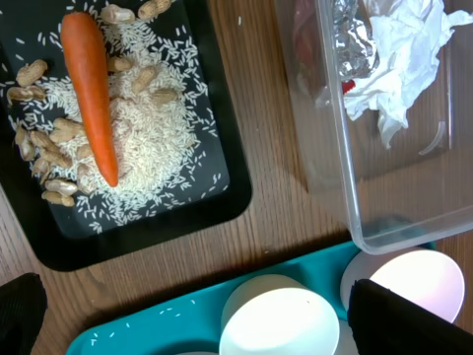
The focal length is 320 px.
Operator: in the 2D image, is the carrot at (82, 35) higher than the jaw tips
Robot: Yes
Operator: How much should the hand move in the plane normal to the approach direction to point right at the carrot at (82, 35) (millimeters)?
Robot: Left: 83 mm, then up: 63 mm
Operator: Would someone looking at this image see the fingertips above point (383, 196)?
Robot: No
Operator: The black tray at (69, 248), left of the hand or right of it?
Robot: Left
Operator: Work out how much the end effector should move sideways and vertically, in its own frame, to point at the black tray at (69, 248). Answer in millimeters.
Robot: Left: 117 mm, then down: 112 mm
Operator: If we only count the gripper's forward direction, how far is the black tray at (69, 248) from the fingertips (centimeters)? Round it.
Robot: About 16 cm
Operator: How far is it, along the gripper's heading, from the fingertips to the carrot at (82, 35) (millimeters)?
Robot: About 178 mm
